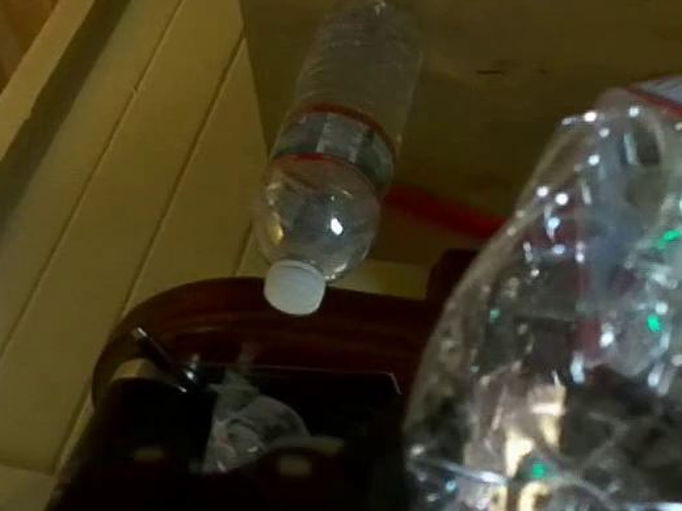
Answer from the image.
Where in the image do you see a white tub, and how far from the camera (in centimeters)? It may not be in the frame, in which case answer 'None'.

None

Give the pixel coordinates of a bottle. It may not be in the frame, in which case answer 'None'.

(626, 354)

Give the 3D distance separating pixel (25, 315) and pixel (81, 246). (Unit: centimeters)

about 8.1 cm

